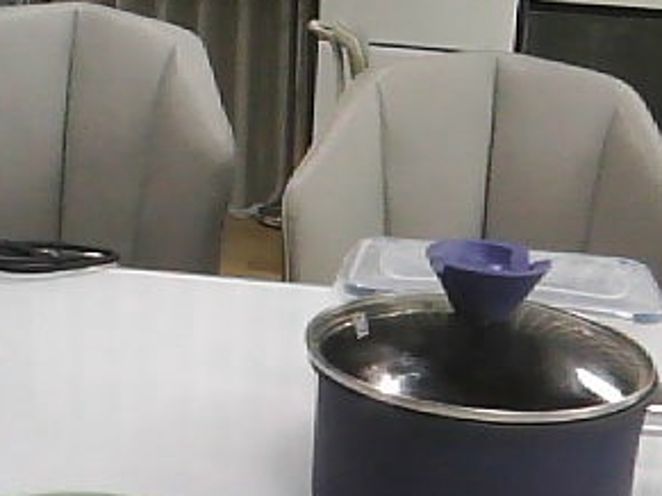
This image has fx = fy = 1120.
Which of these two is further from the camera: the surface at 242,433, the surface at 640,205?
surface at 640,205
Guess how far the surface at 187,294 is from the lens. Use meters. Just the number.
0.879
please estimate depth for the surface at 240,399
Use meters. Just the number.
0.695
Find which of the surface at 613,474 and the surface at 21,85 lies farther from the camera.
surface at 21,85
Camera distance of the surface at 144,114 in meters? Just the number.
1.398
